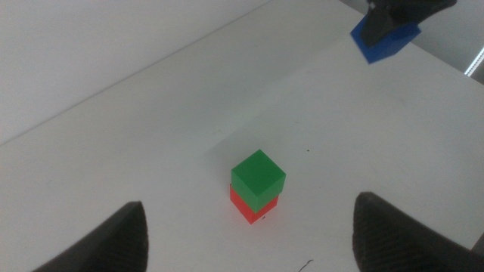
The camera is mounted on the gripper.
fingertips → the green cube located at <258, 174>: 30.4 cm
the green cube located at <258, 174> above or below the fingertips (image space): above
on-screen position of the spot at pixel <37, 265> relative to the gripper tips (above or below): below
